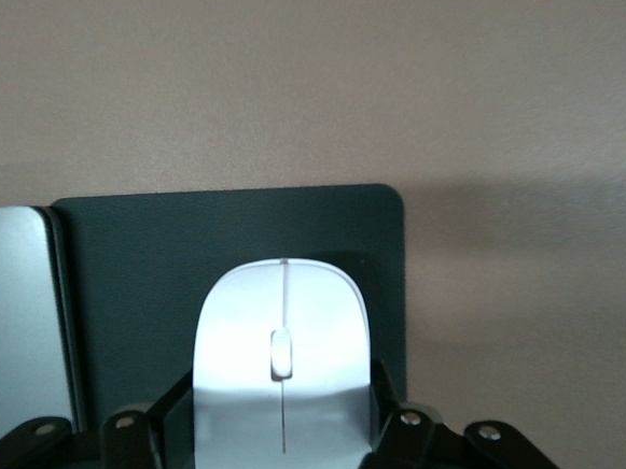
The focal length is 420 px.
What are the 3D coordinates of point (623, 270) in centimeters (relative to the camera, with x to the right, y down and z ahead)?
(13.0, 1.5, 17.2)

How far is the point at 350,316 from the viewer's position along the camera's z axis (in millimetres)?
131

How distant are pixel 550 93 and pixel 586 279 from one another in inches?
3.11

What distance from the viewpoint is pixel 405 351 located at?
0.601 ft

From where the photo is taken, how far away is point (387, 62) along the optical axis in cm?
17.4

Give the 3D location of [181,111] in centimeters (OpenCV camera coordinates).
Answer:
(-5.8, -5.4, 18.4)

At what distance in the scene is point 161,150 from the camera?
7.34 inches

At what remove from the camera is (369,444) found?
5.02 inches

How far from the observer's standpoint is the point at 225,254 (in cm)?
18.6

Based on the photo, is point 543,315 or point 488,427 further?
point 543,315

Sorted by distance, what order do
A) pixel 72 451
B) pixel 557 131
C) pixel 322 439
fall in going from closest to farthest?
1. pixel 72 451
2. pixel 322 439
3. pixel 557 131

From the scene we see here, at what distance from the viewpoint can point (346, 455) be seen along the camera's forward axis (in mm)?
126

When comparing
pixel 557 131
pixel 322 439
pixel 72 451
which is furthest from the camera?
pixel 557 131

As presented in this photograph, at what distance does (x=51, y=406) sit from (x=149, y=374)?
0.046m

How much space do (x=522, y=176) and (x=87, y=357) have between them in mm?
211

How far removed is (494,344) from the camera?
180 millimetres

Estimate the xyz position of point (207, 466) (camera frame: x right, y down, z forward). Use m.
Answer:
(-0.032, 0.070, 0.124)

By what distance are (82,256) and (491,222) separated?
184mm

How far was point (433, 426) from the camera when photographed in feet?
0.370

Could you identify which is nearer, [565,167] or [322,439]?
[322,439]

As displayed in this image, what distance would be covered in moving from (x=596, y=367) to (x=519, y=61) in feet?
0.437

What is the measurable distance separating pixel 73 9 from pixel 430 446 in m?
0.220
